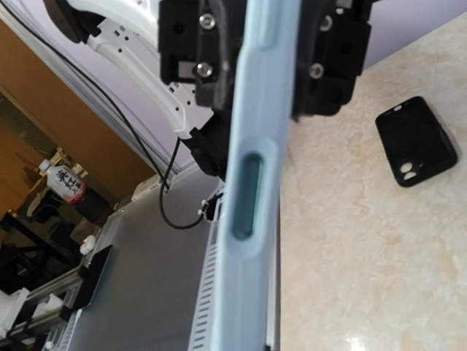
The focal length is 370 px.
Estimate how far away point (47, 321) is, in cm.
73.8
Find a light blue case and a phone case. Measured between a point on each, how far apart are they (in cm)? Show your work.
Light blue case: at (263, 99), depth ≈ 7.6 cm
Phone case: at (420, 151), depth ≈ 41.6 cm
Offset in the image plane ≈ 22.1 cm
Depth offset = 41.6 − 7.6 = 34.0 cm
Distance = √(offset in the image plane² + depth offset²) = √(22.1² + 34.0²) = 40.6 cm
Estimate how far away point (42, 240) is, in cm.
340.3
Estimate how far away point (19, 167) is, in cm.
499.0
